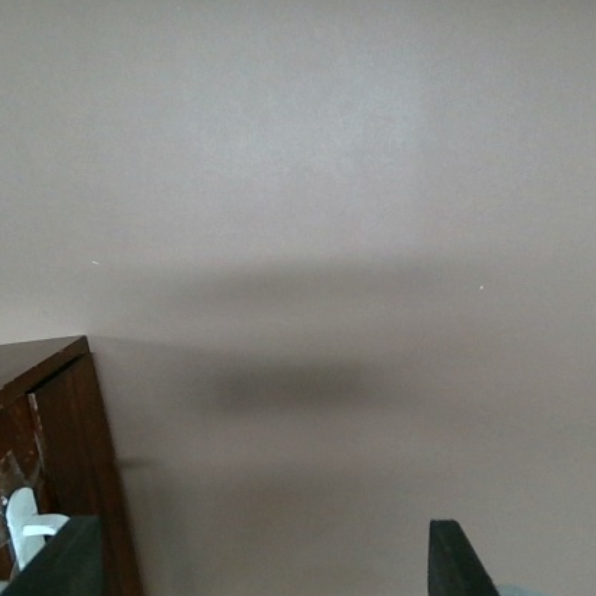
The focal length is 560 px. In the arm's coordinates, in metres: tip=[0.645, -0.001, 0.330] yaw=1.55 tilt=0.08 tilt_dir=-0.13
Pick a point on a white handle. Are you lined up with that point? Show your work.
White handle: at (32, 523)
Going straight down, the gripper lands at: (289, 289)
Offset right in the picture ≈ -0.161 m
Offset up in the picture ≈ -0.118 m
Picture right, in the arm's axes = (cos(yaw), sin(yaw)) = (cos(1.55), sin(1.55)) = (0.021, 1.000)
Picture up, in the arm's axes = (-sin(yaw), cos(yaw)) = (-1.000, 0.021)
Move = offset right × picture right + offset up × picture up = -0.161 × (0.021, 1.000) + (-0.118) × (-1.000, 0.021) = (0.115, -0.163) m
Goal = tip + move = (0.645, -0.001) + (0.115, -0.163) = (0.760, -0.164) m
Length of the move = √(0.115² + (-0.163)²) = 0.199 m
Lined up (within 0.02 m)? 0.199 ≥ 0.02, so no
